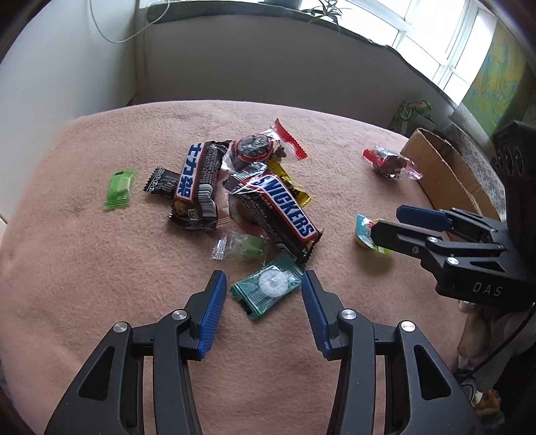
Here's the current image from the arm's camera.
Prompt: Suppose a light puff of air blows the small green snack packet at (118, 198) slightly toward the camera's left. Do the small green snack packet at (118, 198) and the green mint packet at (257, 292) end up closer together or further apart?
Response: Further apart.

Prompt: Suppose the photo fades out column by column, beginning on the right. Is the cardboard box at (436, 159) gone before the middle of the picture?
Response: Yes.

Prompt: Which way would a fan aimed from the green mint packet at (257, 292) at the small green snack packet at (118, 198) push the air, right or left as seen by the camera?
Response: Left.

